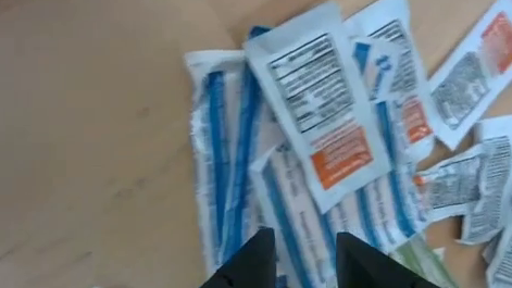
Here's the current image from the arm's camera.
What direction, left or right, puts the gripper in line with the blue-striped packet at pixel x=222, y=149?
Left.

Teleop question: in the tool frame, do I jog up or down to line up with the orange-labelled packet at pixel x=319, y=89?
Up.

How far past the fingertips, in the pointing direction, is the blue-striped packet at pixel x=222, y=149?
0.012 m.

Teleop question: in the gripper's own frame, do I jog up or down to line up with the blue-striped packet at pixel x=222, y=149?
Up.

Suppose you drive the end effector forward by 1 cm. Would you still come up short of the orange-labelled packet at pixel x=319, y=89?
Yes.

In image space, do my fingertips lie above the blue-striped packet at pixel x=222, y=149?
No.

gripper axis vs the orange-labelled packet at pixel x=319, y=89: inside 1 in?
No.

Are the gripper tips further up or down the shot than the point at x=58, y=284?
Up.

